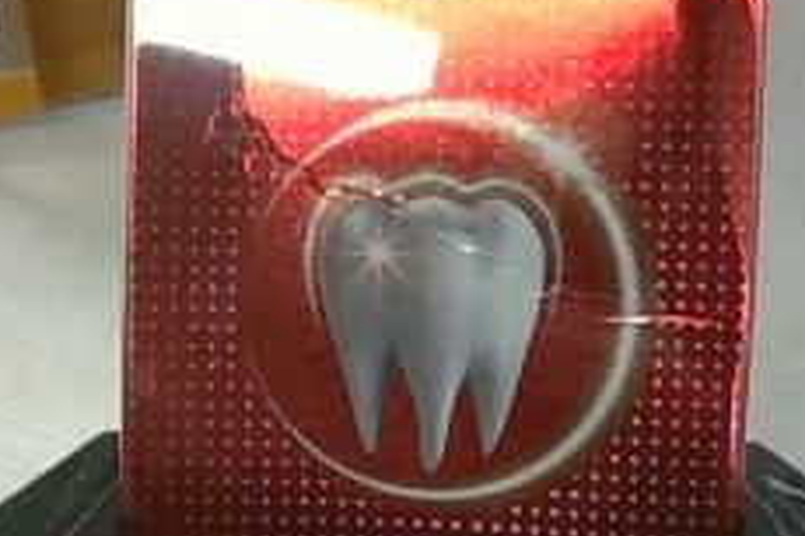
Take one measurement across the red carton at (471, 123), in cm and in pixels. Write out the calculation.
Actual size ≈ 5.2 cm
Opposite edges: (133, 109), (756, 135)
Size in pixels = sqrt((756 - 133)^2 + (135 - 109)^2) = 624 px
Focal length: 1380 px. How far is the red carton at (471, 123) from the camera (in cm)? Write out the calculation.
Distance from the camera = focal length * actual size / size in pixels = 1380 * 5.2 / 624 = 11.5 cm
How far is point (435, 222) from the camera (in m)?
0.115
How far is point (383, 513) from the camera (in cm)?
11.4
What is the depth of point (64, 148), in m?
0.582
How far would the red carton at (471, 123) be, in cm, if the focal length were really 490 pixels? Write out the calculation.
Distance from the camera = focal length * actual size / size in pixels = 490 * 5.2 / 624 = 4.1 cm
